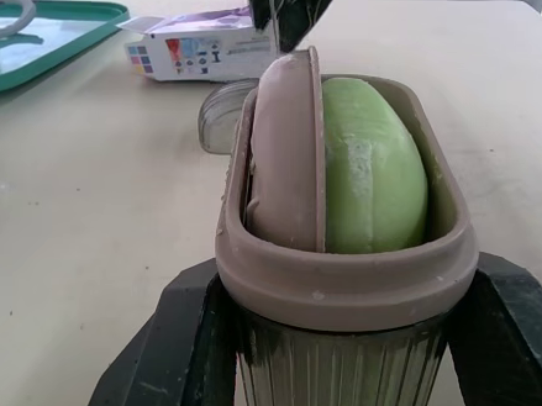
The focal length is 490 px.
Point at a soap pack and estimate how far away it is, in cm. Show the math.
Location: (204, 38)
Endpoints: (193, 14), (205, 81)
Size in the image = √((205 − 193)² + (81 − 14)²) = 68 px
Physical size ≈ 4.8 cm
Depth = focal length × physical size ÷ size in the image = 490 × 4.8 ÷ 68 = 34.6 cm
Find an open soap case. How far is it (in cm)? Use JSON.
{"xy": [338, 404], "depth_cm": 8.2}
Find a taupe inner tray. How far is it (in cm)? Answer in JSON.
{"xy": [287, 157], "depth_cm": 7.5}
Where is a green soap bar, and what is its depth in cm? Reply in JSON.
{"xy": [375, 168], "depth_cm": 7.6}
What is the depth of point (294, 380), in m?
0.08
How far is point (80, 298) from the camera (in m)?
0.18
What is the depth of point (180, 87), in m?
0.35
